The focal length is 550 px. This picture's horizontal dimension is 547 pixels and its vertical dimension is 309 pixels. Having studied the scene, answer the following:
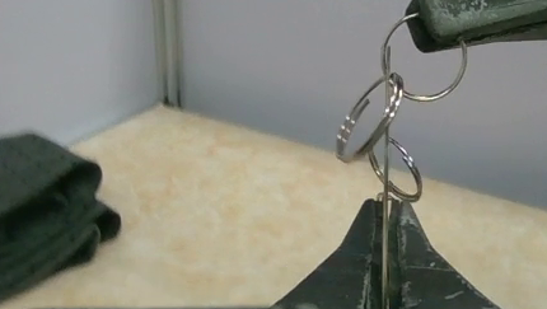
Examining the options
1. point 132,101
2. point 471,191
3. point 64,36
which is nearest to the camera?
point 471,191

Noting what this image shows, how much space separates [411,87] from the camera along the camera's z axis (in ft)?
2.47

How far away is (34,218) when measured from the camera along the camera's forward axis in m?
0.59

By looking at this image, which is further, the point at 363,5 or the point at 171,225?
the point at 363,5

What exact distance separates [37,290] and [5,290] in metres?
0.02

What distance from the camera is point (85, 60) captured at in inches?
32.06

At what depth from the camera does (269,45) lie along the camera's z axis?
845 mm

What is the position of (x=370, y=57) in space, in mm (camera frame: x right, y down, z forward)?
(139, -137, 768)

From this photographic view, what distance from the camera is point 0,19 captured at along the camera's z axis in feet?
2.28

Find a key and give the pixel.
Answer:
(387, 174)

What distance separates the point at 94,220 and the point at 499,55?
0.51 meters

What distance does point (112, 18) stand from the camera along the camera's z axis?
832mm

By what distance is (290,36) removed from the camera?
820 mm

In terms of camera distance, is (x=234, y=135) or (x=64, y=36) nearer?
(x=64, y=36)

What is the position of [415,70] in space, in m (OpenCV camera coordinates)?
(0.197, -0.117, 0.741)

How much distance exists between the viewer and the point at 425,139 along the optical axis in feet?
2.54

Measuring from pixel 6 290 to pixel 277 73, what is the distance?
468 mm

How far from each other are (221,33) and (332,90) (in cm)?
19.8
